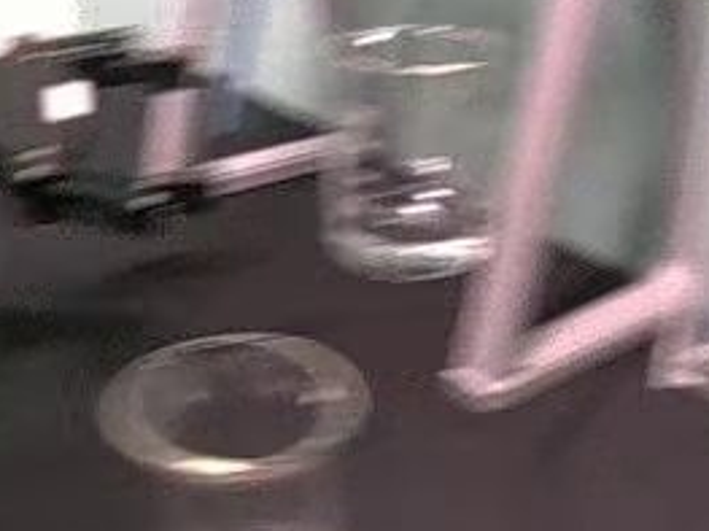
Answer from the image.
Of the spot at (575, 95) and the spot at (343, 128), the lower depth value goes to the spot at (575, 95).
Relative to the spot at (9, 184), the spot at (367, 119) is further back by 13.0 centimeters.
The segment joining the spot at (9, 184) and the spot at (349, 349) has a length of 17.2 centimeters.
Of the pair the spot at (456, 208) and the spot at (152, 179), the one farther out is the spot at (456, 208).
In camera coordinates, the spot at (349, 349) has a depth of 50.3 centimeters.
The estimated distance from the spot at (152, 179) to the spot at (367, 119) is 15.3 centimeters.
